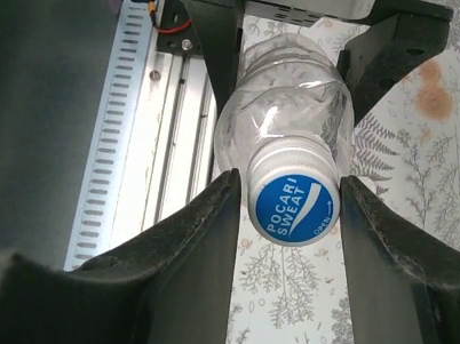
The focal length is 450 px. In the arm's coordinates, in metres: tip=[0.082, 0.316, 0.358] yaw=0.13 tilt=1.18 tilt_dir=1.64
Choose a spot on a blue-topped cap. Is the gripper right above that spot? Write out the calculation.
Blue-topped cap: pixel (292, 207)
Where the gripper would land: (288, 183)
Error right in the picture ~ 0.000 m
Error up in the picture ~ -0.008 m
Picture right, in the arm's axes = (cos(yaw), sin(yaw)) = (cos(0.13), sin(0.13)) = (0.992, 0.130)
Picture up, in the arm's axes = (-sin(yaw), cos(yaw)) = (-0.130, 0.992)
Move = error right * picture right + error up * picture up = 0.000 * (0.992, 0.130) + (-0.008) * (-0.130, 0.992) = (0.001, -0.008) m
Target = tip + move = (0.082, 0.316) + (0.001, -0.008) = (0.083, 0.308) m
Length of the move = sqrt(0.001**2 + (-0.008)**2) = 0.008 m
Lined up (within 0.02 m)? 0.008 < 0.02, so yes
